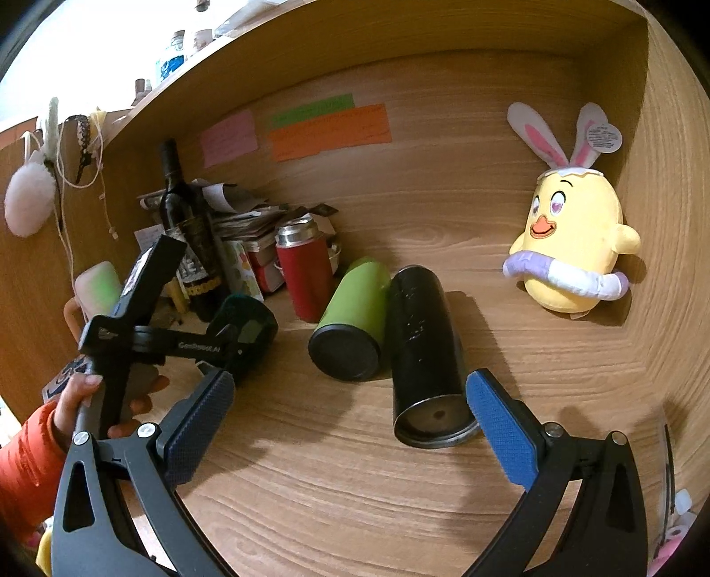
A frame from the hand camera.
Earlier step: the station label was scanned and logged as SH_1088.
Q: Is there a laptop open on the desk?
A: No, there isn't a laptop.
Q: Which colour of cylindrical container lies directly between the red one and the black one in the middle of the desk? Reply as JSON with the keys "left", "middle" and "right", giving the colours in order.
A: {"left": "red", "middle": "green", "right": "black"}
Q: Determine the distance from the yellow plush chick near (570,249) to the black bottle near (424,351). Answer in inches.
A: ~7.6 in
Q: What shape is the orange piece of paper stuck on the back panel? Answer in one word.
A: Rectangular
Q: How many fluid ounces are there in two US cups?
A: Two US cups hold 16 US fluid ounces.
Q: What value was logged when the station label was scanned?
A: The station label was logged as SH_1088.
